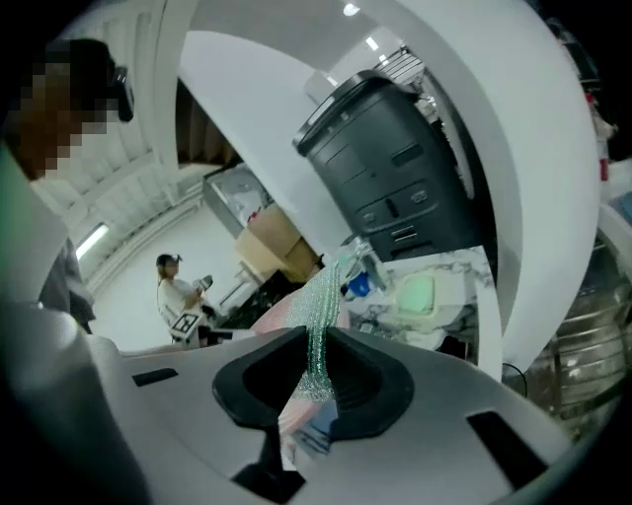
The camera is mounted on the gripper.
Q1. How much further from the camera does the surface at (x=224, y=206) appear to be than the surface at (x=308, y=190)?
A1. Depth difference is 20.2 inches.

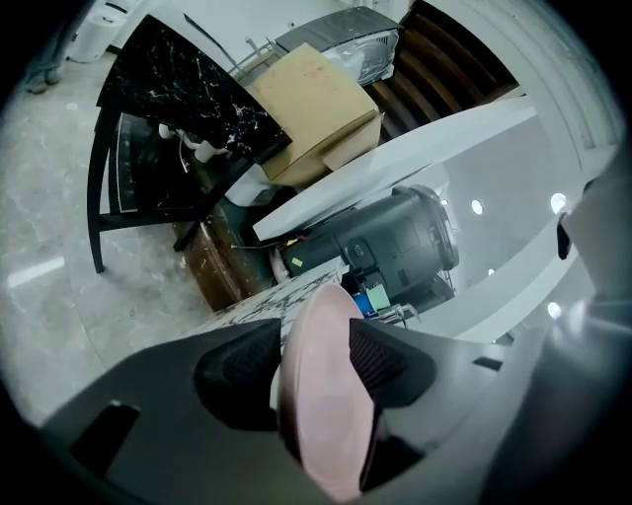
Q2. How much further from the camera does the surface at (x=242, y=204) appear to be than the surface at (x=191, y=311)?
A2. Depth difference is 12.5 inches.

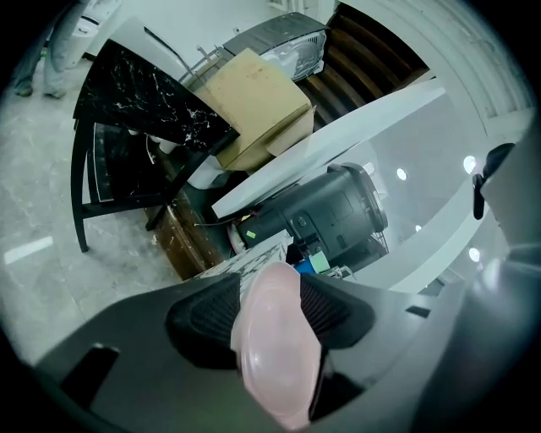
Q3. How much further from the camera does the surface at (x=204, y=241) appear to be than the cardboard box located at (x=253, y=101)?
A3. Depth difference is 11.3 inches.

